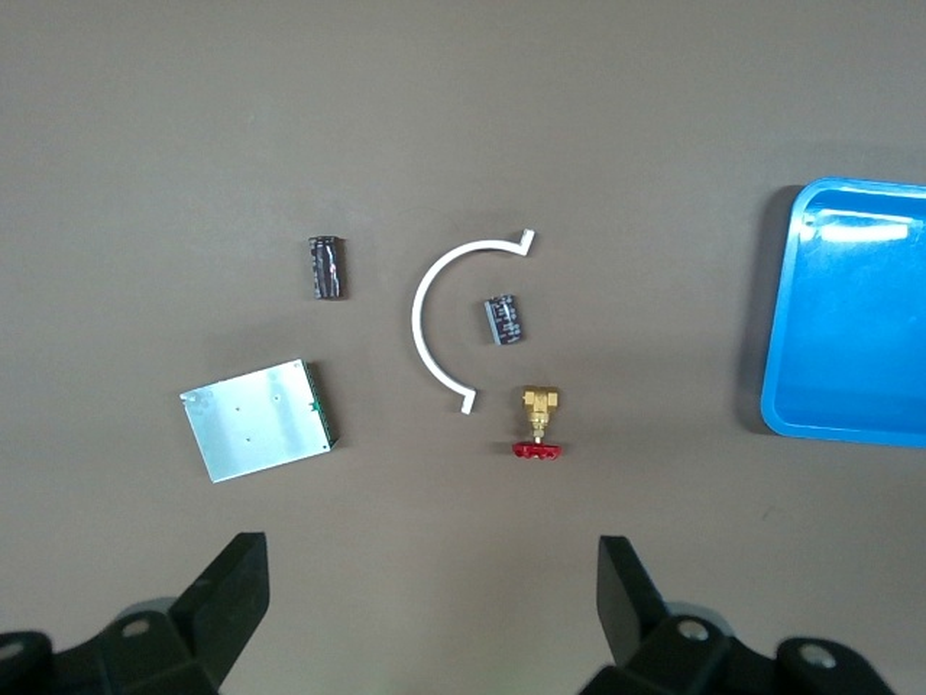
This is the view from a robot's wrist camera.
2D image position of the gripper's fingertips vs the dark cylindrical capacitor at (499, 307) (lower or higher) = lower
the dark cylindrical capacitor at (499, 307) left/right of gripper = right
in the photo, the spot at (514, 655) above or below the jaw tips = below
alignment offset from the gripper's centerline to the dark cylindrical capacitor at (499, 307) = 1.7 inches to the right, 2.9 inches up
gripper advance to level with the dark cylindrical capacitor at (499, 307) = 16.1 inches
